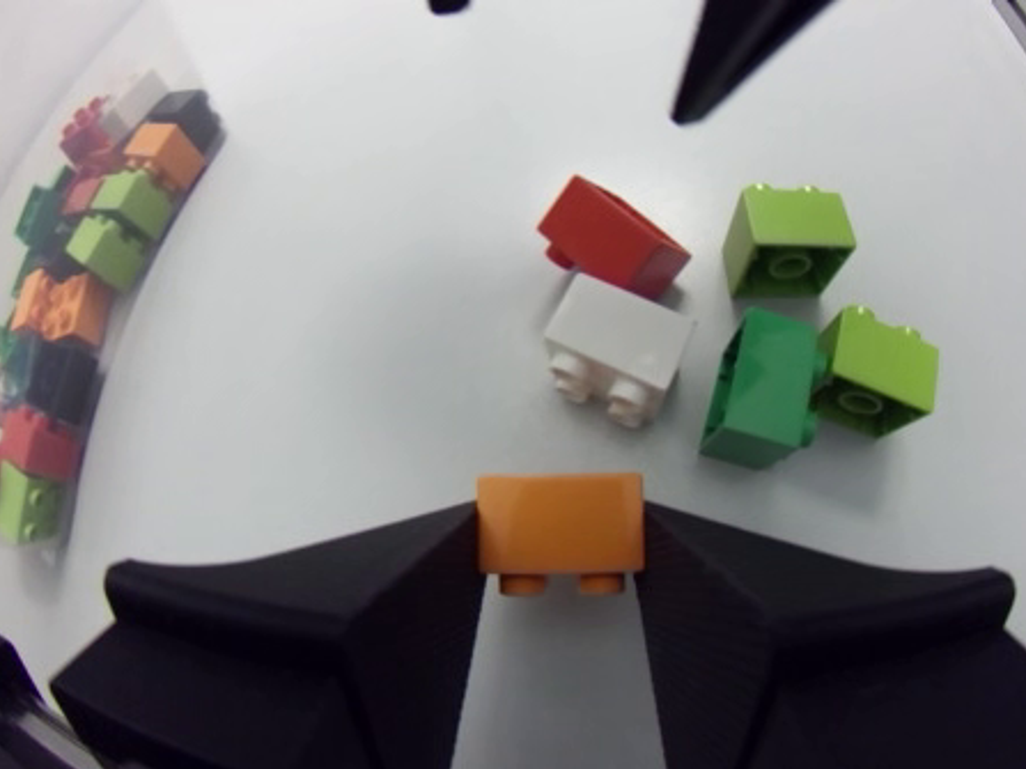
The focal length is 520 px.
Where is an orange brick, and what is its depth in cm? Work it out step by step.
Pixel: (561, 510)
Opposite edges: (560, 474), (560, 575)
Apparent size = 575 - 474 = 101 px
Physical size: about 1.9 cm
Distance = focal length * physical size / apparent size = 520 * 1.9 / 101 = 9.8 cm
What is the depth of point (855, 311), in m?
0.118
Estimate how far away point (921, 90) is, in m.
0.185
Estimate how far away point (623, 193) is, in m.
0.171
